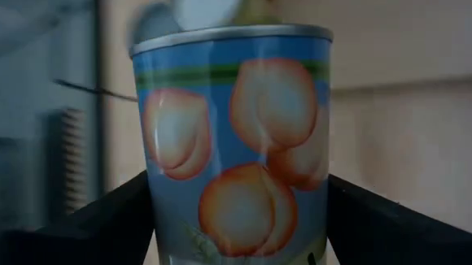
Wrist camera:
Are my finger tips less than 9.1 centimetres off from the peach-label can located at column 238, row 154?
yes
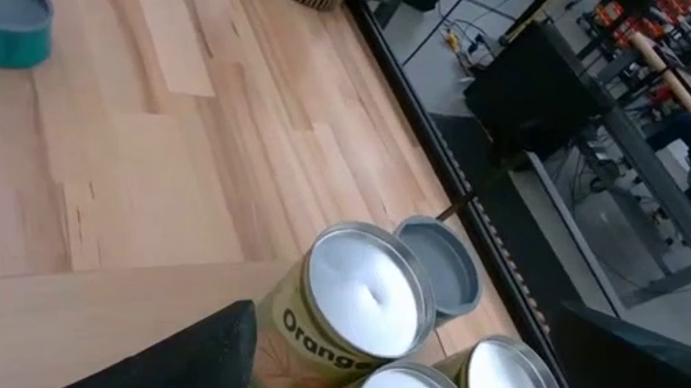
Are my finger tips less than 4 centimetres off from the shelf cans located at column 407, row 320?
no
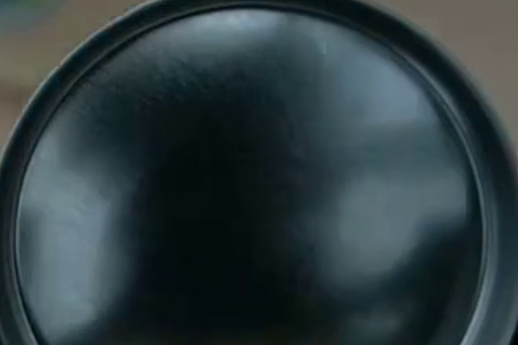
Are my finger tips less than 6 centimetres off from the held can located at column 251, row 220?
yes
